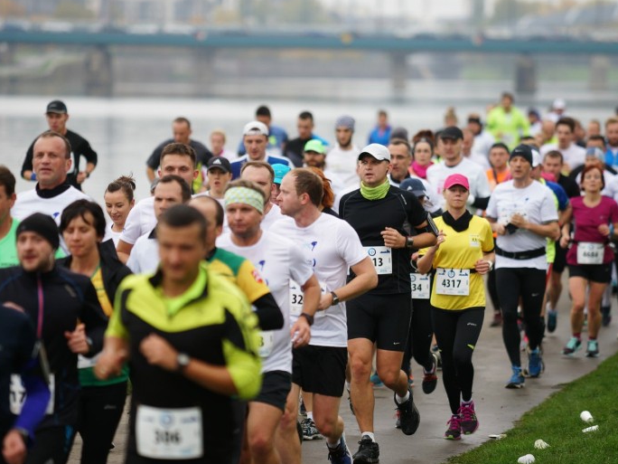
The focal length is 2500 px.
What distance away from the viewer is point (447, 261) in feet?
63.6

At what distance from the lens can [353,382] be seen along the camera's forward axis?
16968mm

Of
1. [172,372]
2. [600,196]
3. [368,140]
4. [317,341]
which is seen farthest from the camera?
[368,140]

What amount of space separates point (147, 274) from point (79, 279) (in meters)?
1.86

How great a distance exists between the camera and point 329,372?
1551cm

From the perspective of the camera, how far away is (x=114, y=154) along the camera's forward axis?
7125 cm

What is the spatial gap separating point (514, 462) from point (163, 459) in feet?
22.5

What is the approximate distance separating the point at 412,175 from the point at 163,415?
58.5 ft

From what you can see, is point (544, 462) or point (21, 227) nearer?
point (21, 227)

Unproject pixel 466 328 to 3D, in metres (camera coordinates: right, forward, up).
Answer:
(1.19, 18.92, -0.73)

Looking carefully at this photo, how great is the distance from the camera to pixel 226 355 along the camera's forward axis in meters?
9.75

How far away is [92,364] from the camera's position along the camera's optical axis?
12.6 meters

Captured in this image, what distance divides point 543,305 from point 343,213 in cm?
711

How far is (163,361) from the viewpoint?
9281 mm

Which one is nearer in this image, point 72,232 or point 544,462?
point 72,232

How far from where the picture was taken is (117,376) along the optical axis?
1251 cm

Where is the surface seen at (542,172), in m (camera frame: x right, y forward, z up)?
(2.55, 27.27, 0.65)

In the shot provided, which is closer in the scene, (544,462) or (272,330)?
(272,330)

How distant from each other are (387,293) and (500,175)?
36.8ft

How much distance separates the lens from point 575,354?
25.9m

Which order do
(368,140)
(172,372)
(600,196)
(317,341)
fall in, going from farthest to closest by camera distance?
(368,140), (600,196), (317,341), (172,372)

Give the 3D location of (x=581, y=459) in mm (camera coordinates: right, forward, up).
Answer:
(1747, 16047, -1460)

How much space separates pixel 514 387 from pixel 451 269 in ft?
12.2
